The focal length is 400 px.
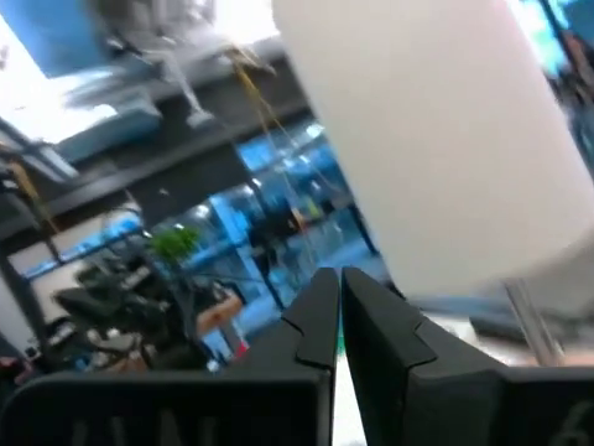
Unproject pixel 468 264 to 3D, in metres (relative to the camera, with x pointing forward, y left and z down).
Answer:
(0.257, -0.111, 0.027)

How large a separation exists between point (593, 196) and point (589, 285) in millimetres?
2306

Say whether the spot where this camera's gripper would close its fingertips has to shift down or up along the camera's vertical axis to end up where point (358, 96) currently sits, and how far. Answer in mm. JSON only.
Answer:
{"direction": "up", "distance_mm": 100}

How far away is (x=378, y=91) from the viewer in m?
0.25

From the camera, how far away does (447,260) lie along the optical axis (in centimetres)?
26.4

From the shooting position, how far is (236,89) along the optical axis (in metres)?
4.13

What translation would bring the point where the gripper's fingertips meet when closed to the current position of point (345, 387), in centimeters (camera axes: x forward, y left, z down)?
(36.4, -4.5, 17.5)

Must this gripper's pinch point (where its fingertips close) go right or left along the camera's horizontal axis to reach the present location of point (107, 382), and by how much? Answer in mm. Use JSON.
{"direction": "left", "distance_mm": 29}

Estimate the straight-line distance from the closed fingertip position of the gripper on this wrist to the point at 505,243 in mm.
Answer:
177

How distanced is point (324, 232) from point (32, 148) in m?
2.71

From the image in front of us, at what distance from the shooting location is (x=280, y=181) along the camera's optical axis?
4.20 metres

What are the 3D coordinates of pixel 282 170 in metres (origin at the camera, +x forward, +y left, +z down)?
(4.225, 0.146, -0.551)

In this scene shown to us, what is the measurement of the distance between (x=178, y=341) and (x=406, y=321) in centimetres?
74.8

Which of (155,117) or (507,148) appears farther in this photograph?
(155,117)

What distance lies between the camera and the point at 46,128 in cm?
283.3

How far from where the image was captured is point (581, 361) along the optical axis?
1.143 feet

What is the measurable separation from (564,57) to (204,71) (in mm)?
3125

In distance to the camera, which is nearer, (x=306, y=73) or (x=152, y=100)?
(x=306, y=73)

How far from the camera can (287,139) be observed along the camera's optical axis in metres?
4.28

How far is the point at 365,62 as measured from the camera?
24.9 centimetres

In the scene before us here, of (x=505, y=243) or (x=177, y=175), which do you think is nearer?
(x=505, y=243)

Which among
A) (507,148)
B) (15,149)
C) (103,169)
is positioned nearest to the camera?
(507,148)

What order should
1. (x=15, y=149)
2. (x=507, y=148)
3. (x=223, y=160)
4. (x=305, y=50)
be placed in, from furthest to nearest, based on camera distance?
(x=223, y=160) → (x=15, y=149) → (x=305, y=50) → (x=507, y=148)

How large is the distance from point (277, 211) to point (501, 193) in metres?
3.94

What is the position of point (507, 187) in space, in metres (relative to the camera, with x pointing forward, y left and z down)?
(0.236, -0.126, -0.021)

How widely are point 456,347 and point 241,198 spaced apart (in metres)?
4.01

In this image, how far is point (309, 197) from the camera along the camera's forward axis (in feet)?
14.17
